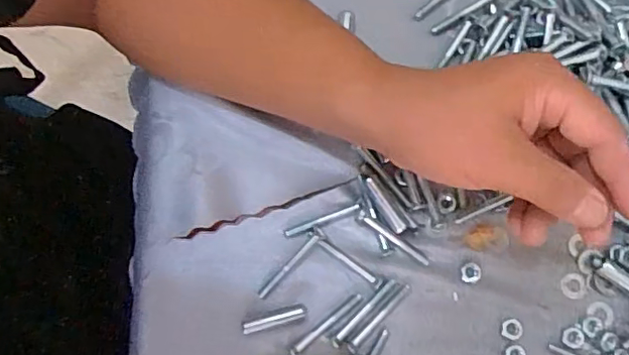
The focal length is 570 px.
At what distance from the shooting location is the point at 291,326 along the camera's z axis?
354mm

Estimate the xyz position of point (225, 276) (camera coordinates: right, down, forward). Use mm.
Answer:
(-56, 62, 361)

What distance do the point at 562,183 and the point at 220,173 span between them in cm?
20.6

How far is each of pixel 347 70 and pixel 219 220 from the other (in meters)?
0.135

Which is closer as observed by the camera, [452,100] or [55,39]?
[452,100]

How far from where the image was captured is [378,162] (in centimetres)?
37.3

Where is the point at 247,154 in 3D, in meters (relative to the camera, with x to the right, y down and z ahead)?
(-0.044, -0.015, 0.374)

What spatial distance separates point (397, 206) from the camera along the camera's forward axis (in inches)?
14.49

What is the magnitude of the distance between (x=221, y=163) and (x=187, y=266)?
69 millimetres

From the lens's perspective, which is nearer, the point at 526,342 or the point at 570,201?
the point at 570,201

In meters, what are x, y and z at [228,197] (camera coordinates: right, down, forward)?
(-0.056, 0.013, 0.371)

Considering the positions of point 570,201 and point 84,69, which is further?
point 84,69

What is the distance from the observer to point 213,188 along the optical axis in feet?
1.218

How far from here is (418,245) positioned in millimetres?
366

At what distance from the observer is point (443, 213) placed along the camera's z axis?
37.0 cm

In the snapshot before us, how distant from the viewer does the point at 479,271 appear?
14.37 inches

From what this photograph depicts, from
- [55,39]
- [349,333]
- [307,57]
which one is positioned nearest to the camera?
[307,57]

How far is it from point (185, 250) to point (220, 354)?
6.8cm

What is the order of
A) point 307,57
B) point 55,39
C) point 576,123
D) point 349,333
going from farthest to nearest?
point 55,39 > point 349,333 > point 307,57 > point 576,123

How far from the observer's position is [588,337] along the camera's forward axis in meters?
0.358

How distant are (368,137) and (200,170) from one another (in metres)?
0.126

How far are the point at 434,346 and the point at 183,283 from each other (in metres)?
0.162

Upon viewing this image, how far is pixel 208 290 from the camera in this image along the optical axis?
1.182 feet
